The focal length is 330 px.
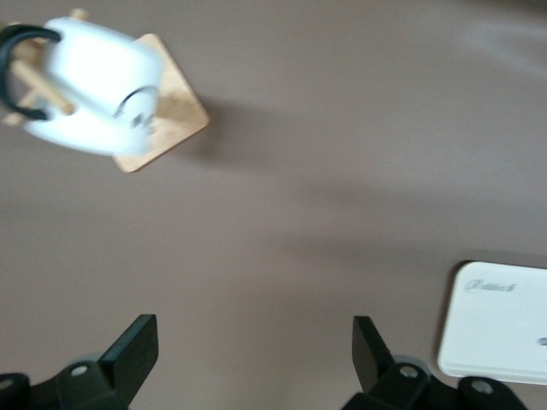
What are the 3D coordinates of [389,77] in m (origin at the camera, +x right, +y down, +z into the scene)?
(0.184, -0.214, 0.536)

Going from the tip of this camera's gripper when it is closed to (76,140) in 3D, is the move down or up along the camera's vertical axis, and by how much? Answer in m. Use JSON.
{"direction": "up", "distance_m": 0.116}

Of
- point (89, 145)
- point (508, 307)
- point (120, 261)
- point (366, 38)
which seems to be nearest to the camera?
point (89, 145)

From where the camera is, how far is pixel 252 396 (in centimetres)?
60.8

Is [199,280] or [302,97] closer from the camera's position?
[302,97]

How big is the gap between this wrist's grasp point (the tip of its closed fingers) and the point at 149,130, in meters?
0.212

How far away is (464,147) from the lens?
557mm

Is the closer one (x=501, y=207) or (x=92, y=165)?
(x=92, y=165)

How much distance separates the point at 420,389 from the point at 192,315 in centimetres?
53.9

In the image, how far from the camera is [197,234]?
22.10 inches

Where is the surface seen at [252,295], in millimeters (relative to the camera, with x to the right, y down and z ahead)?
(-42, 153, 581)

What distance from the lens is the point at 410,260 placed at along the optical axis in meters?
0.582

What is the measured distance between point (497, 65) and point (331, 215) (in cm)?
36.7

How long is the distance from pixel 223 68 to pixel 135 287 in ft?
1.297

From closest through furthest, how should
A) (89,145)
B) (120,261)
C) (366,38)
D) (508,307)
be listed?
1. (89,145)
2. (366,38)
3. (120,261)
4. (508,307)

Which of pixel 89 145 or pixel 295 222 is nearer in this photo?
pixel 89 145

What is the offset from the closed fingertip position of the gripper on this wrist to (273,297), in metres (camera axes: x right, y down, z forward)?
(0.005, 0.094, 0.418)

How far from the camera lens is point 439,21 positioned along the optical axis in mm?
527

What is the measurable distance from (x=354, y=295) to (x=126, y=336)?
51.0cm

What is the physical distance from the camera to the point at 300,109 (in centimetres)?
53.8

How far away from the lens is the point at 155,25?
51.2cm

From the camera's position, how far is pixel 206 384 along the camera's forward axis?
0.601 m

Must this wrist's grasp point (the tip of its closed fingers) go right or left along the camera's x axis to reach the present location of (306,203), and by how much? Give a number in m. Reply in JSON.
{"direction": "right", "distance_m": 0.061}

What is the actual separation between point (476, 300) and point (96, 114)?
65.1 cm

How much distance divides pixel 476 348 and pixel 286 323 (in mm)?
356

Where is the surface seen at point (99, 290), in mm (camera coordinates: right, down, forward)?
(-305, 142, 569)

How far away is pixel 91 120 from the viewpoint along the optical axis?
0.829 ft
